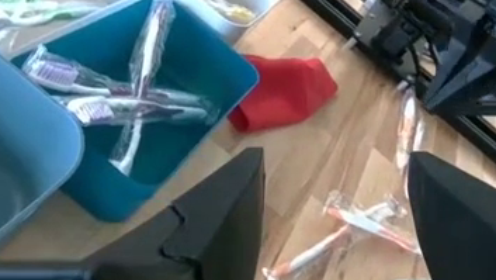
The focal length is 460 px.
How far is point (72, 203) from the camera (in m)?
0.317
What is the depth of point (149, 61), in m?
0.371
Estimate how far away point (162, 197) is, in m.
0.361
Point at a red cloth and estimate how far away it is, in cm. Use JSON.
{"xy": [284, 93], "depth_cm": 51.6}
